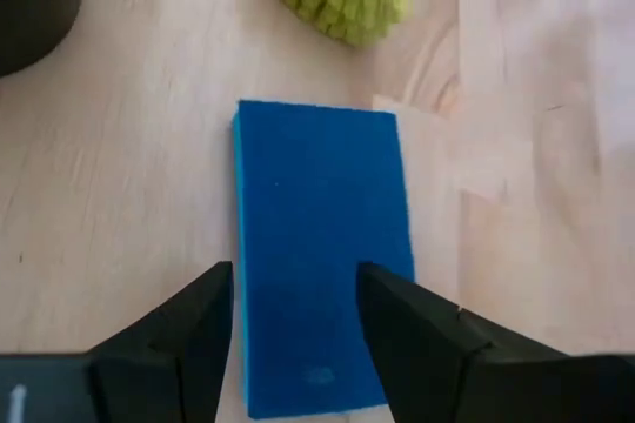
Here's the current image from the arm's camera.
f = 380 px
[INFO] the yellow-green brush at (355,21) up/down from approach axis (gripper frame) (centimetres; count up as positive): 8
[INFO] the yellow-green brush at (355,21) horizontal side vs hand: right
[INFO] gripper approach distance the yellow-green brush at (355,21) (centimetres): 7
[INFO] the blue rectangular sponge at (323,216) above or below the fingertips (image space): above
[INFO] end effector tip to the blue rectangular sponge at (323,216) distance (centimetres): 3
